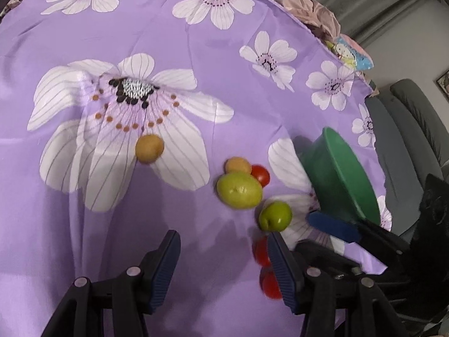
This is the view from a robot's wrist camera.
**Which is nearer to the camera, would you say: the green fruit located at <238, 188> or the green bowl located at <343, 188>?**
That would be the green fruit.

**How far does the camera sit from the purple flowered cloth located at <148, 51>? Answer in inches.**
It's roughly 9.2in from the lens.

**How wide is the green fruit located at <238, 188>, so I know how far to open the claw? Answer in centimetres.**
It measures about 4.5cm.

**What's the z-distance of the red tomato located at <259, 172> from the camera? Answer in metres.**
About 0.213m from the camera.

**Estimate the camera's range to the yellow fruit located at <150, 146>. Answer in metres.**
0.148m, roughly.

